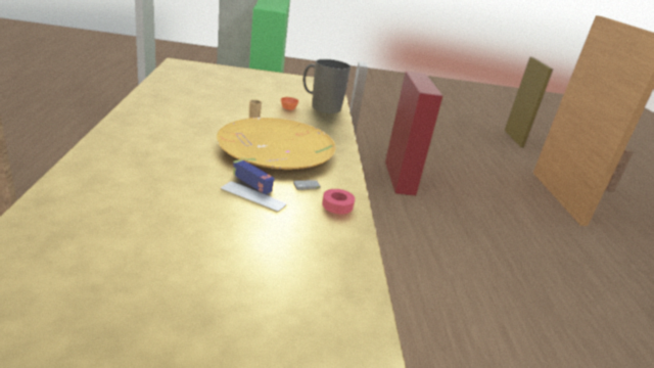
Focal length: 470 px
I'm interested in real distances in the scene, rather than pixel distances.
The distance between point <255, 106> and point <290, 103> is 14.0 centimeters.
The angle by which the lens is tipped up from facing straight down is 62°.
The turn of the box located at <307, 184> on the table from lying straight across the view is 20°.
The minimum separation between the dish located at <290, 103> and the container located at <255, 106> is 10.5 centimeters.
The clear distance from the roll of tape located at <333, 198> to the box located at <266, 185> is 9.5 centimeters.
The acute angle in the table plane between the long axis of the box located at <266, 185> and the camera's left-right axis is 41°.
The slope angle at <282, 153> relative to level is 0°.
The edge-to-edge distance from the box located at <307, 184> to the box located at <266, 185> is 4.7 centimeters.
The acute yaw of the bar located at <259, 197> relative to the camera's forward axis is 68°.
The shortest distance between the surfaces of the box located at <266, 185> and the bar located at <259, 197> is 0.7 centimeters.
